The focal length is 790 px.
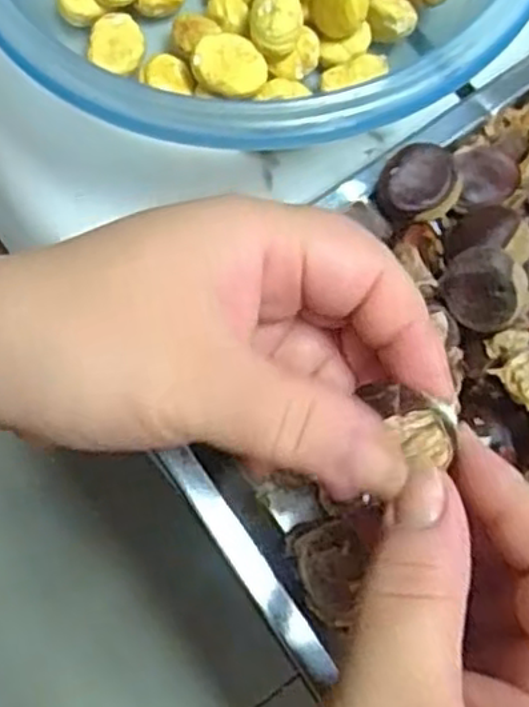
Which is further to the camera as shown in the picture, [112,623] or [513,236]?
[112,623]

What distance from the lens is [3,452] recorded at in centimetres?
72.7

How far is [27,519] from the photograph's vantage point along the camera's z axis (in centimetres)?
73.0

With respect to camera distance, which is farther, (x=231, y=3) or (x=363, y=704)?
(x=231, y=3)

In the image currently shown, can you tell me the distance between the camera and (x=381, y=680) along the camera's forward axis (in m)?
0.187

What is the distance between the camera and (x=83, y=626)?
726 millimetres

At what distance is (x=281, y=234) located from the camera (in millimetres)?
206

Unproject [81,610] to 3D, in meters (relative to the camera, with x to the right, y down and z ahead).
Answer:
(-0.164, 0.225, 0.728)

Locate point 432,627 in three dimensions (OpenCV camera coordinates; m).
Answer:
(0.036, 0.059, 0.190)

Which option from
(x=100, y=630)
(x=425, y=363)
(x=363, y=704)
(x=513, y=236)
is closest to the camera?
(x=363, y=704)

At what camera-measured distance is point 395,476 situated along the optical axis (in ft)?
0.647

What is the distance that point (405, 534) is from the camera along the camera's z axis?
0.657ft

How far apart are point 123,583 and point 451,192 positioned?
55.0 cm

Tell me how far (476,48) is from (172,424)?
0.156 meters

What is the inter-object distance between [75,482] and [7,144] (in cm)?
46.2

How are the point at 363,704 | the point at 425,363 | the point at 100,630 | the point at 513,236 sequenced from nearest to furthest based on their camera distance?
1. the point at 363,704
2. the point at 425,363
3. the point at 513,236
4. the point at 100,630

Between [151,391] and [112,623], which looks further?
[112,623]

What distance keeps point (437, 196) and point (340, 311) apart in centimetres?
9.1

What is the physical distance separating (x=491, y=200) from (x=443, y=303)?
0.144 feet

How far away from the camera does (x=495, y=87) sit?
31.4 cm

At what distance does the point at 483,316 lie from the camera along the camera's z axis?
286mm

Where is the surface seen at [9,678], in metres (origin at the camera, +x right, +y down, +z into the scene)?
(-0.223, 0.278, 0.712)

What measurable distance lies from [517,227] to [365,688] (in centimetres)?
16.8
